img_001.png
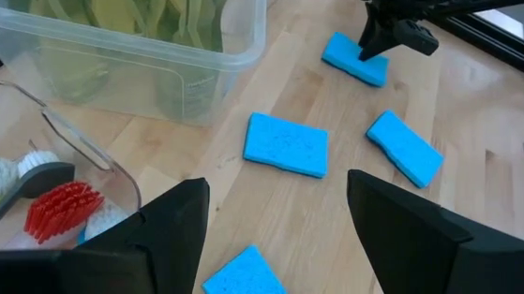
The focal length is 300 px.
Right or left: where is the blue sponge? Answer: Right
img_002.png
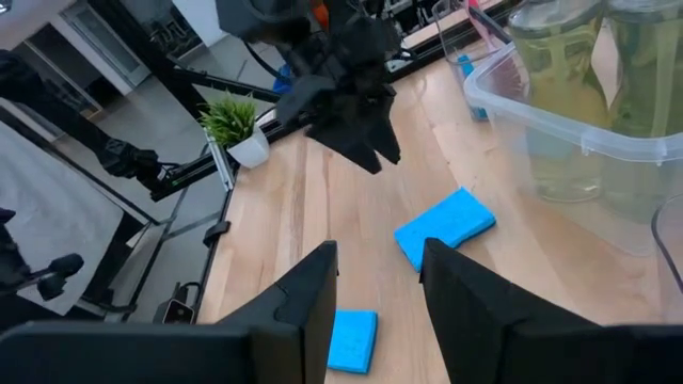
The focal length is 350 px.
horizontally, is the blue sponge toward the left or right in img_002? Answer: Right
